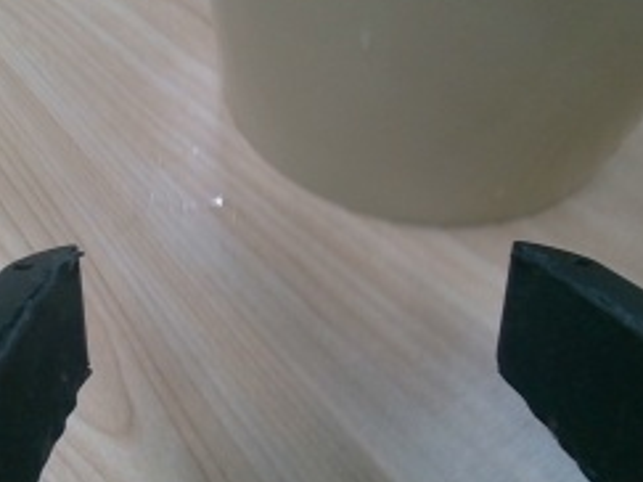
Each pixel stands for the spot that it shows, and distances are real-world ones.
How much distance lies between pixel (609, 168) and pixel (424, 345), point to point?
0.089 m

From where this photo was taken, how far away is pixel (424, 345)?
0.152 m

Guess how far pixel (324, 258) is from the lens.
0.163 m

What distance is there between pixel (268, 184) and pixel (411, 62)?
0.064 m

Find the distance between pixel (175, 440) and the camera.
0.132 m

